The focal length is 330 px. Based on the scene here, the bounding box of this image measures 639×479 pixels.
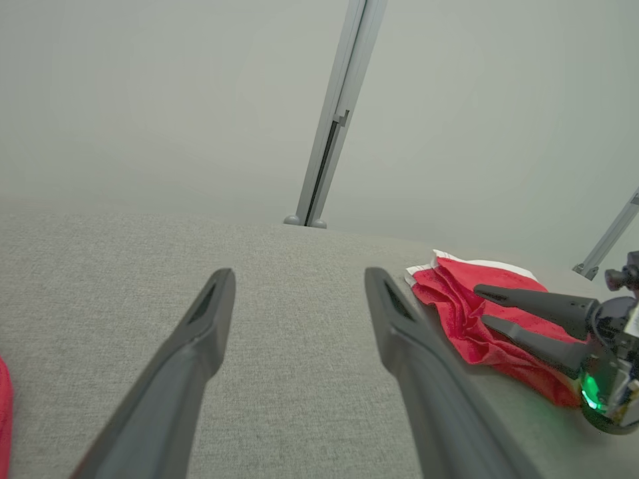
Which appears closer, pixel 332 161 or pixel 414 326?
pixel 414 326

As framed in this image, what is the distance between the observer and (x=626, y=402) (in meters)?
0.189

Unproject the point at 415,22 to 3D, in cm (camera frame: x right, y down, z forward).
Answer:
(18.6, -42.3, 64.9)

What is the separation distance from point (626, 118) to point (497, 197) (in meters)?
0.383

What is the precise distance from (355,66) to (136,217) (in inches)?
20.48

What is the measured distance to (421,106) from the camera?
0.734 meters

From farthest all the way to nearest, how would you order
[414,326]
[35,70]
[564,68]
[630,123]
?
[630,123] → [564,68] → [35,70] → [414,326]

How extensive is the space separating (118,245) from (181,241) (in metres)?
0.059

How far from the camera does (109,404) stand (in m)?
0.175

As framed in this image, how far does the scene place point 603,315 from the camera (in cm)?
22.5

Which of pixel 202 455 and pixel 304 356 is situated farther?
pixel 304 356

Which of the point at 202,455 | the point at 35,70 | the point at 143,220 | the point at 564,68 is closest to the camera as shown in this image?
the point at 202,455

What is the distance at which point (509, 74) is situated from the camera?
2.426 ft

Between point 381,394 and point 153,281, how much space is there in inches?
8.00

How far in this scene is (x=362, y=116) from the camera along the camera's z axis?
71.8 cm

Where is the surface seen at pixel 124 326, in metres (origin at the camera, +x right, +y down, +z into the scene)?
(-0.138, 0.061, 0.222)

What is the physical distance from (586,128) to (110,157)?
112.8cm

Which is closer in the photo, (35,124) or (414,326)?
(414,326)

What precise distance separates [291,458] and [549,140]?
97.3cm

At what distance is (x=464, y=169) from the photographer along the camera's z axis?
0.835m

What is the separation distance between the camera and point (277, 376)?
0.219 meters

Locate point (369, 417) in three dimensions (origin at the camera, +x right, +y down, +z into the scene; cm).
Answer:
(3.3, 11.8, 21.2)

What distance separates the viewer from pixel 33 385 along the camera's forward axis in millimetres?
170
